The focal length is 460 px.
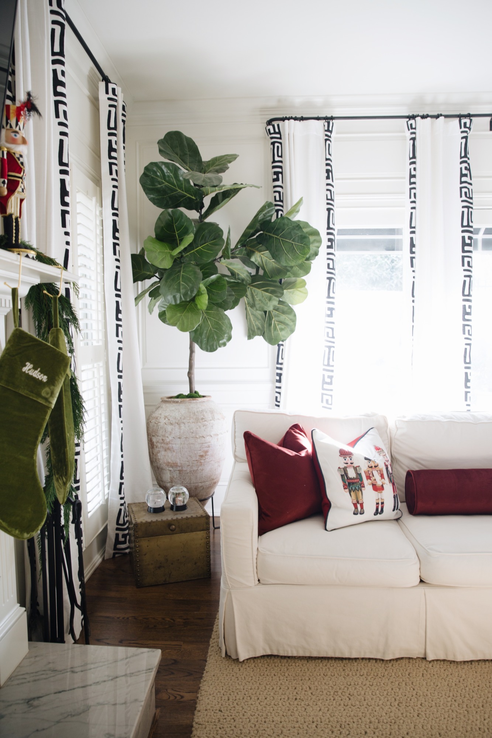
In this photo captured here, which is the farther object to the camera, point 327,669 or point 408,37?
point 408,37

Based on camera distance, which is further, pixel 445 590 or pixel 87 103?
pixel 87 103

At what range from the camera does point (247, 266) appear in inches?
118

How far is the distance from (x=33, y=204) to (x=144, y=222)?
5.24 feet

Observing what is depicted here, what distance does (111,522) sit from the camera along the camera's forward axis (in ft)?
8.48

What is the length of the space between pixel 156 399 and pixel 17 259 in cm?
209

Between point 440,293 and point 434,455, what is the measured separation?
1.30m

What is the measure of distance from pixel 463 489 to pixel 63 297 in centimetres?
179

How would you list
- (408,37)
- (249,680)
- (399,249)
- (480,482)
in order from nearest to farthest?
(249,680) → (480,482) → (408,37) → (399,249)

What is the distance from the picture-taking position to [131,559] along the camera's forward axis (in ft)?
8.36

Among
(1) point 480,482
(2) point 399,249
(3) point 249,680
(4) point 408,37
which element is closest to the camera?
(3) point 249,680

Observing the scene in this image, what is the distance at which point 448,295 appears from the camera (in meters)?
3.08

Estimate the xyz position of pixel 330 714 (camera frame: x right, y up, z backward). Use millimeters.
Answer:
(274, -1118, -1501)

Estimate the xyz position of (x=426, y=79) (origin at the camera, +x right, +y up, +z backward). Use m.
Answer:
(1.10, 1.78, -2.84)

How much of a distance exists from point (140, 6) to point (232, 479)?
2.24m

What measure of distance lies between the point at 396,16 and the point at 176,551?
2.84m

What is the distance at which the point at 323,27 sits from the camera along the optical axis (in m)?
2.35

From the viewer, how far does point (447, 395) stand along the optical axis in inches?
121

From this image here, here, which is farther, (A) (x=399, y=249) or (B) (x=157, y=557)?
(A) (x=399, y=249)

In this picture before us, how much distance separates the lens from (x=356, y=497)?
75.8 inches

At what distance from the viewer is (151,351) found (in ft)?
10.6

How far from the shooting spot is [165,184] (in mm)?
2502

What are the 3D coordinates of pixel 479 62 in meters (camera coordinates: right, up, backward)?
(1.35, 1.77, -2.68)
